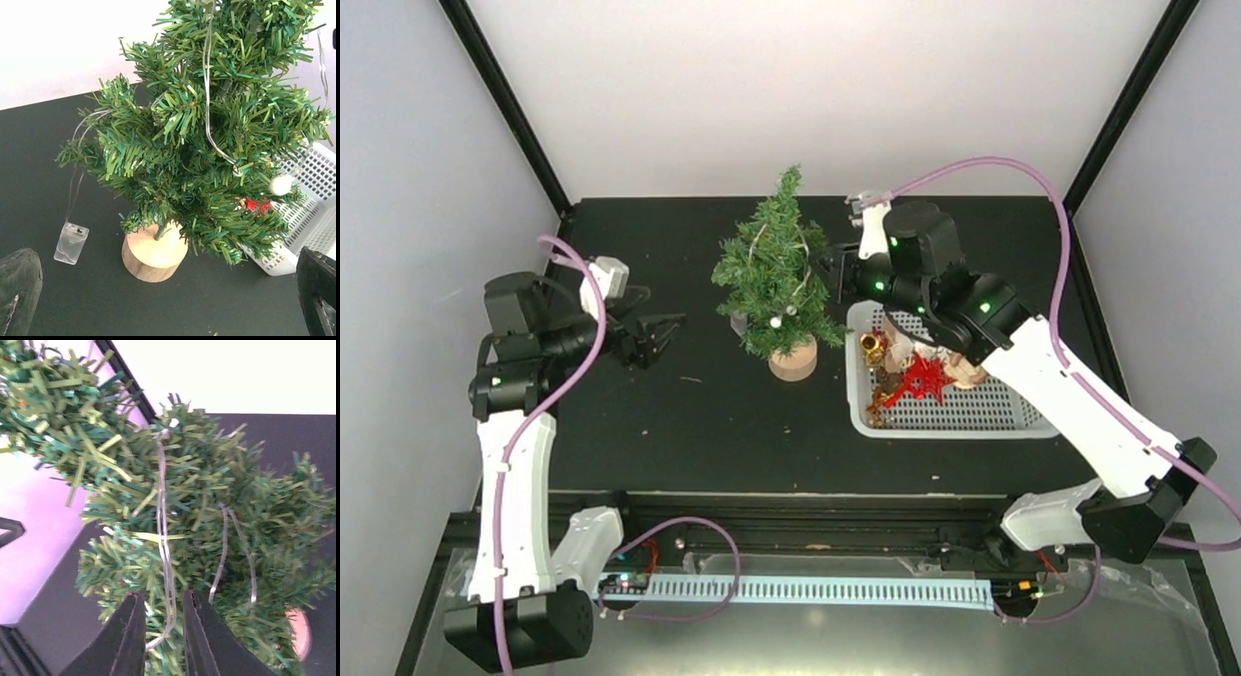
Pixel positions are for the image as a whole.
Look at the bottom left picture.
<question>What depth does the camera see the surface at (85, 644) at, in metres?</question>
<answer>0.530</answer>
<question>The surface at (301, 539) or the surface at (27, 504): which one is nearer the camera?</question>
<answer>surface at (301, 539)</answer>
<question>distance the surface at (228, 360) and the surface at (27, 504)
[metres]</question>
<answer>0.572</answer>
<question>The surface at (79, 662) or the surface at (228, 360), farther from camera?</question>
<answer>surface at (228, 360)</answer>
<question>The surface at (30, 517) vs the surface at (117, 636), which is nearer the lens?</question>
<answer>surface at (117, 636)</answer>
